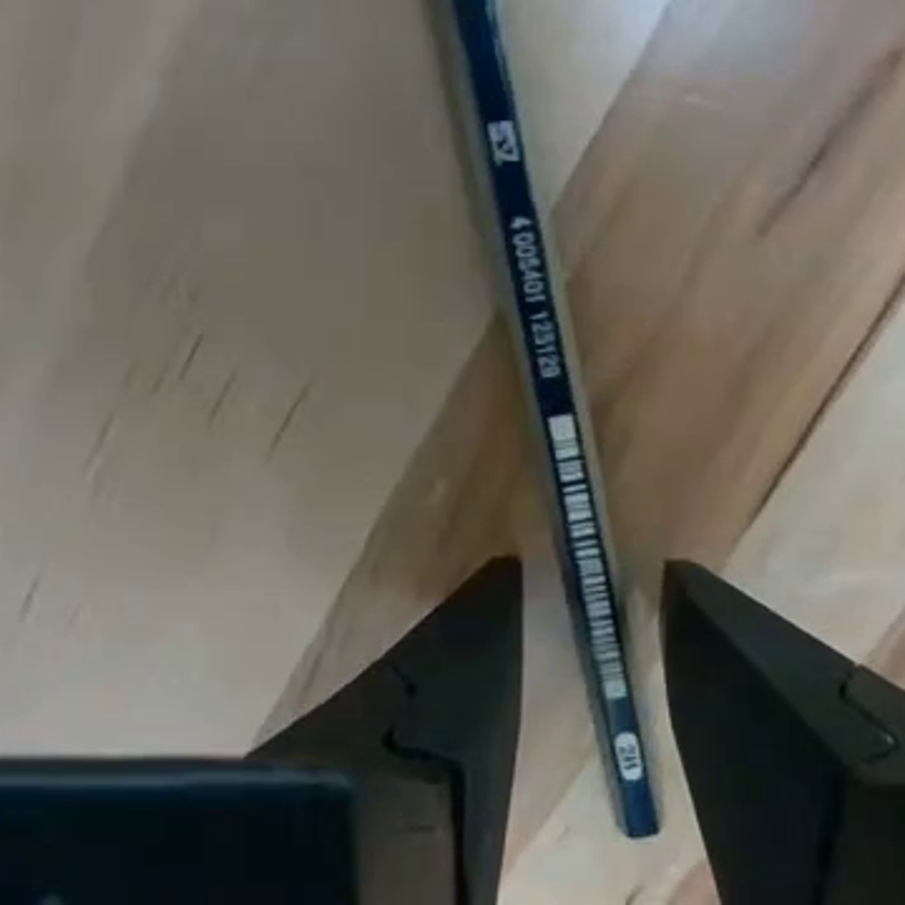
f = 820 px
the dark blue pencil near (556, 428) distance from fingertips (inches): 1.0
